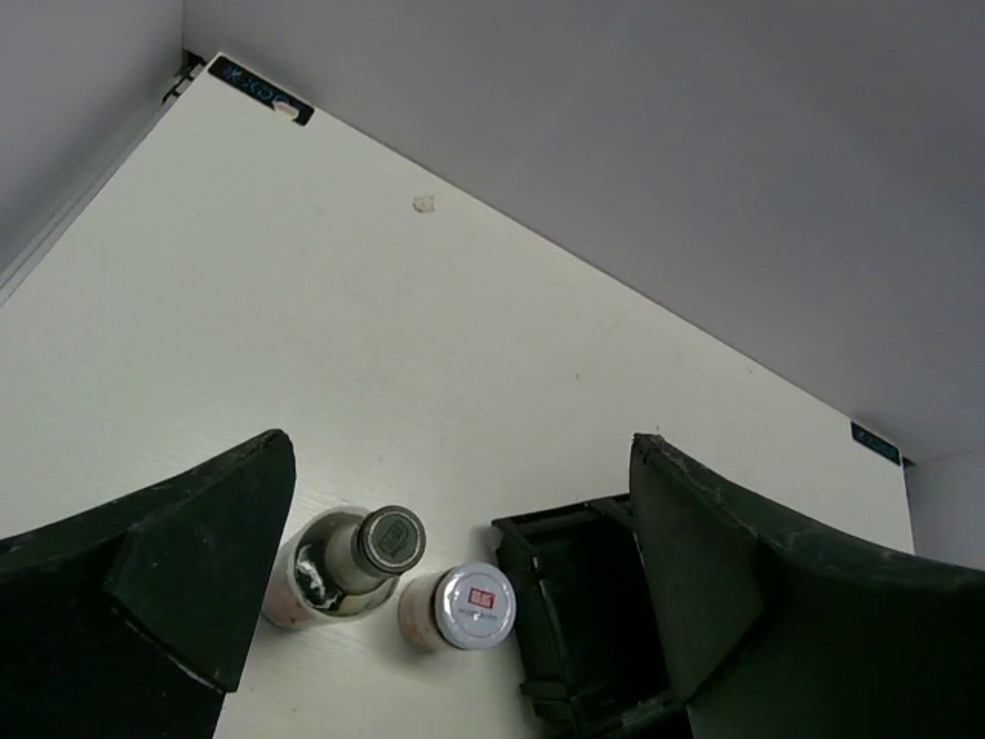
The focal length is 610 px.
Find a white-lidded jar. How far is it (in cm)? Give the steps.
Pixel: (459, 607)
Opposite edges: (457, 567), (457, 648)
Size in the image = 648 - 567 = 81 px
Physical size: about 5.6 cm
Distance from the camera = focal length * physical size / size in the image = 610 * 5.6 / 81 = 42.2 cm
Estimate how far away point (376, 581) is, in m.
0.305
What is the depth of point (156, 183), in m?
0.561
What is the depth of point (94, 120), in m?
0.553
